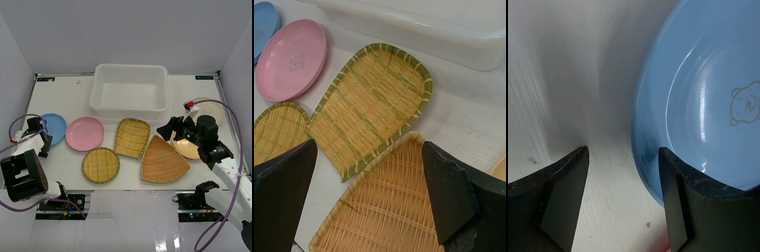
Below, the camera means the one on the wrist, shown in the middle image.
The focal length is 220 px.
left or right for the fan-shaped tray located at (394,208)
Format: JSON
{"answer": "right"}
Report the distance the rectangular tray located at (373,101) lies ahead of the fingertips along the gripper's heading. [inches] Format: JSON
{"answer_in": 7}
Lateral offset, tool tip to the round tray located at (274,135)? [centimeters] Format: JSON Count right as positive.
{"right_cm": -21}
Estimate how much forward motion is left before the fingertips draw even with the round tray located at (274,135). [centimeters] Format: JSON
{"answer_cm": 18}
